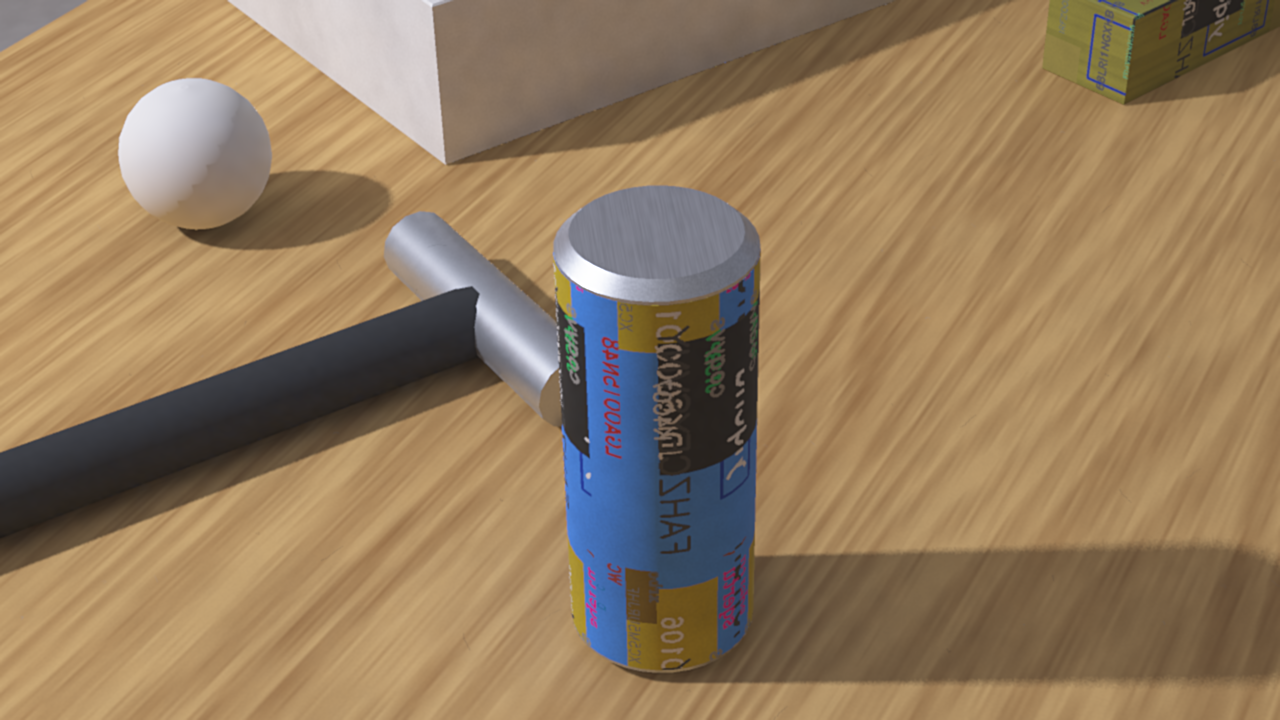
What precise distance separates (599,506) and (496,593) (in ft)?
0.250

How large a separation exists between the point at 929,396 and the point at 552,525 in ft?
0.460

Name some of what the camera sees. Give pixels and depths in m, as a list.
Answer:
- can (659, 423): 0.511 m
- ball (195, 153): 0.730 m

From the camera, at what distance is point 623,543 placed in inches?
21.15

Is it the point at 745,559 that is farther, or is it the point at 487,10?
the point at 487,10

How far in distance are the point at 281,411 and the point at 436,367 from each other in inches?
2.25

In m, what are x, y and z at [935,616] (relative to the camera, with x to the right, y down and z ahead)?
(0.087, 0.075, 0.585)

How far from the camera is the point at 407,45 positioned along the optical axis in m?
0.792

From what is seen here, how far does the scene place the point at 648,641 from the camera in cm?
55.6

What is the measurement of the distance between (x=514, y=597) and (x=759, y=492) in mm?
89

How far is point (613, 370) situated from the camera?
50.4 cm

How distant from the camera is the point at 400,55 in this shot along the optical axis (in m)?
0.800

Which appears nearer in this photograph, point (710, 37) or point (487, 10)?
point (487, 10)

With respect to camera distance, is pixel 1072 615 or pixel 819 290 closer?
pixel 1072 615

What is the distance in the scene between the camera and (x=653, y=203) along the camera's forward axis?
0.519 meters

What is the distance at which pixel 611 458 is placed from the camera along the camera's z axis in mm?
522

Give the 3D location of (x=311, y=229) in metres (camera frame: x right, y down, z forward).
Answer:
(-0.126, -0.050, 0.766)

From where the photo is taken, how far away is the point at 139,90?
861 mm
